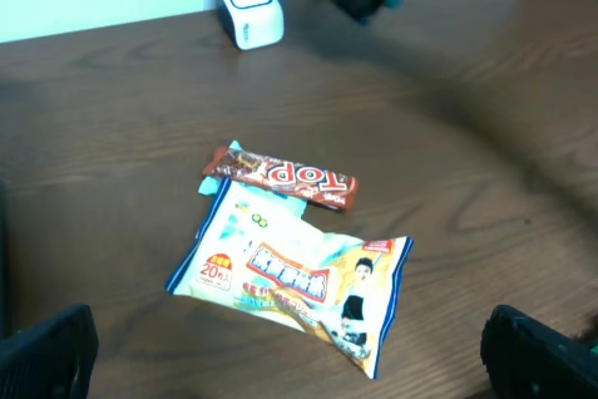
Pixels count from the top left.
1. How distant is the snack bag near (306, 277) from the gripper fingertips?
31.1 centimeters
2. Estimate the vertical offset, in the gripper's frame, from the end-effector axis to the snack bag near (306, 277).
down 18.7 centimeters
